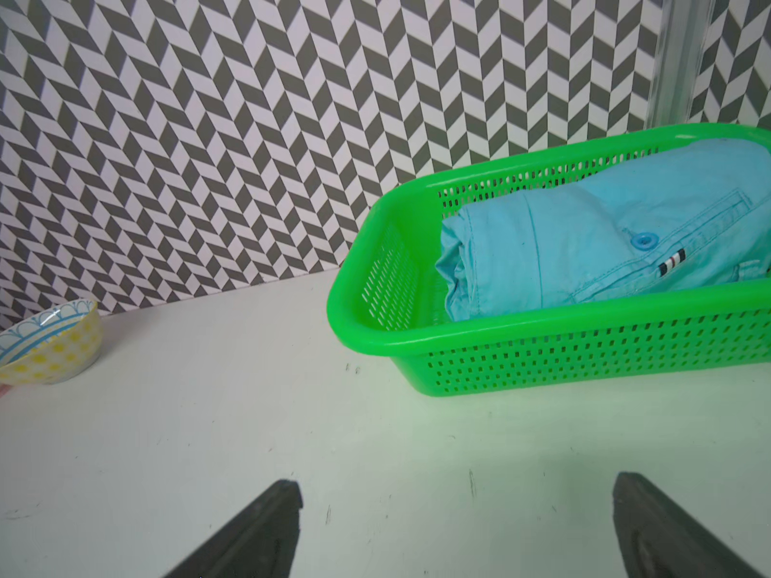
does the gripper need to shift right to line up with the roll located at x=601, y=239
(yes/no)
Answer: Yes
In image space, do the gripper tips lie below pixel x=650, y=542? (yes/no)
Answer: No
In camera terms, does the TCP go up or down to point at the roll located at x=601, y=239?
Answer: Up
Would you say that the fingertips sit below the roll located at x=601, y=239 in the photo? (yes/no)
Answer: Yes
